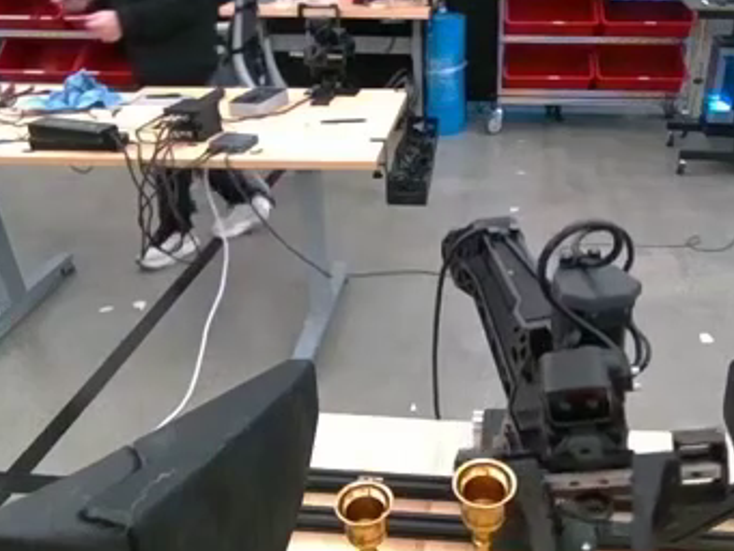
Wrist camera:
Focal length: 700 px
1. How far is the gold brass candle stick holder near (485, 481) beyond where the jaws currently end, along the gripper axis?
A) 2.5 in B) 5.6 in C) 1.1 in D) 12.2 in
D)
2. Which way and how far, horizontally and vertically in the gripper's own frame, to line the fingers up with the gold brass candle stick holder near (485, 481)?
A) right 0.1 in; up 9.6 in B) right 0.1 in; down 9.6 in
B)
